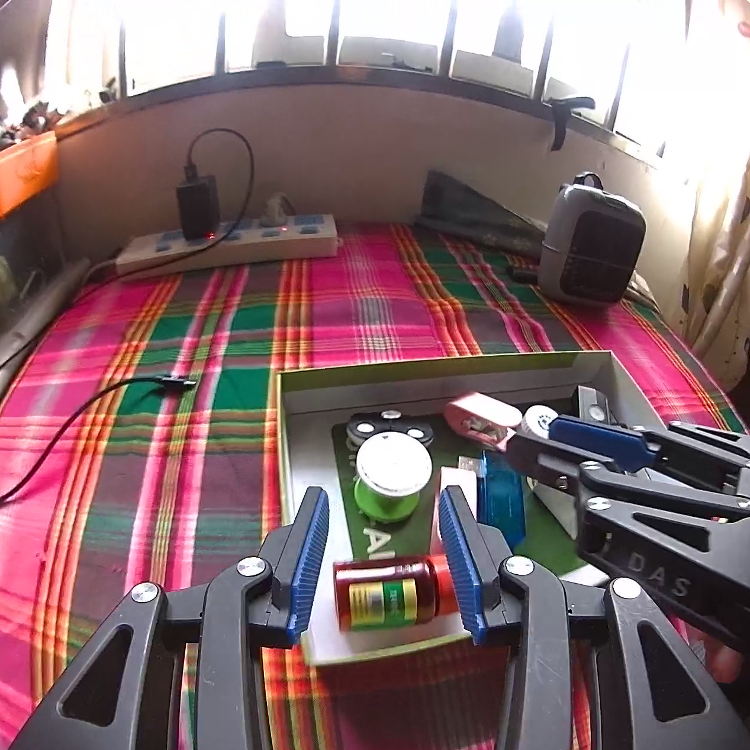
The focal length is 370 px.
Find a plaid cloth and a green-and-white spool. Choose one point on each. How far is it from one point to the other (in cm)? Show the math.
Plaid cloth: pixel (163, 490), depth ≈ 17.3 cm
Green-and-white spool: pixel (393, 463), depth ≈ 16.2 cm
Difference across the image ≈ 12.9 cm
Depth difference = 17.3 − 16.2 = 1.1 cm
Straight-line distance = √(difference across the image² + depth difference²) = √(12.9² + 1.1²) = 12.9 cm
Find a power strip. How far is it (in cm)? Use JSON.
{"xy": [308, 236], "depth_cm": 34.7}
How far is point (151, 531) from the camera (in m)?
0.16
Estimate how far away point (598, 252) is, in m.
0.30
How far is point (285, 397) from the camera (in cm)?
20.4
